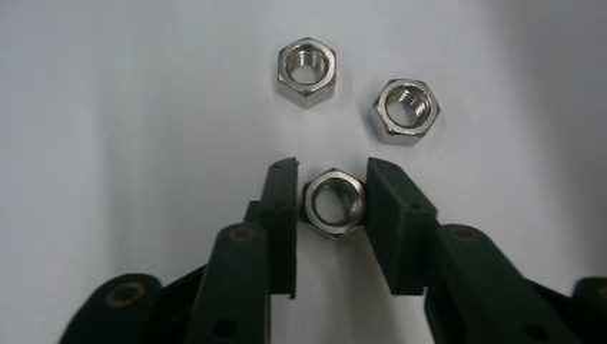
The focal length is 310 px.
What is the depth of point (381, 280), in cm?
10.5
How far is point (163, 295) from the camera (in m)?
0.060
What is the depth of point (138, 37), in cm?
12.5
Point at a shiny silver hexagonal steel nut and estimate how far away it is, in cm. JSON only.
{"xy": [334, 179], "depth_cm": 9.0}
